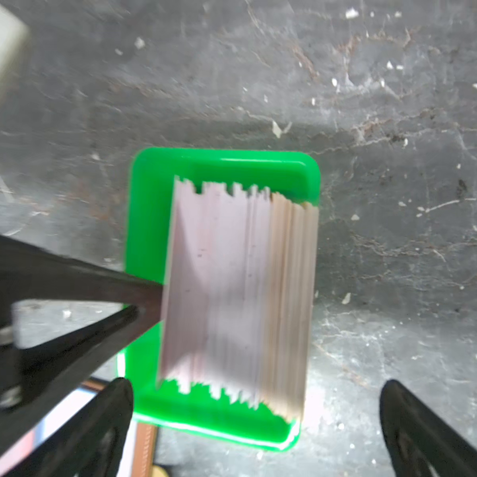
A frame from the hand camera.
Prompt: Project the fingertip-to-green tray located at (192, 413) vector onto the approach axis: how long is it?
a: 24 millimetres
b: 37 millimetres
c: 56 millimetres
Response: a

Prompt: Tell me the sideways offset of the green tray located at (192, 413) relative to the end effector.
a: 32 millimetres right
b: 32 millimetres left
Response: b

